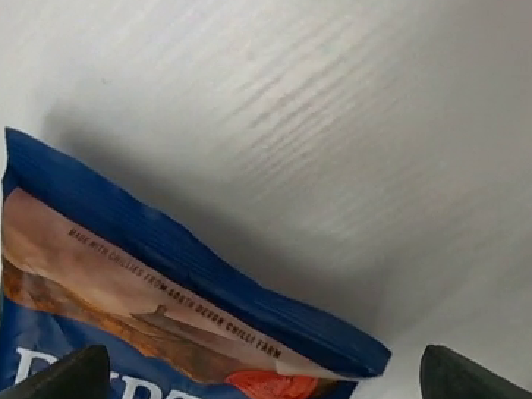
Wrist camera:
Lateral shift needed to align the end effector with the bag located at column 235, row 379?
Answer:
left: 0.8 cm
How far is the bag located at column 235, row 379 from me, looking through this camera?
A) 30.2 cm
B) 10.5 cm
C) 6.2 cm
D) 17.8 cm
Answer:
D
